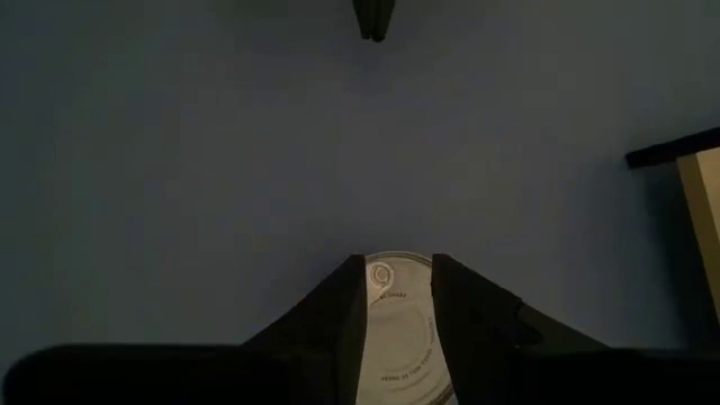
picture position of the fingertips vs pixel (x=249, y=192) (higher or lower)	Lower.
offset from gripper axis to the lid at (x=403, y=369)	Right: 10 millimetres, down: 85 millimetres.
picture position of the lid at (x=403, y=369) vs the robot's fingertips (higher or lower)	Lower.
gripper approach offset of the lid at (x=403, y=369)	46 millimetres.
